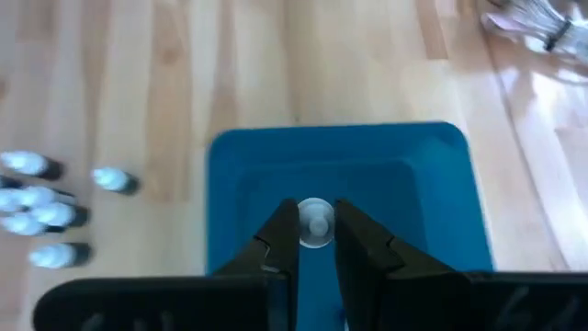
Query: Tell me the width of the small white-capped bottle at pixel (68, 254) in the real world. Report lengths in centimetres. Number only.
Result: 1.8
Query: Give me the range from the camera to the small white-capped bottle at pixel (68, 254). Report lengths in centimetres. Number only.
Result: 22.1
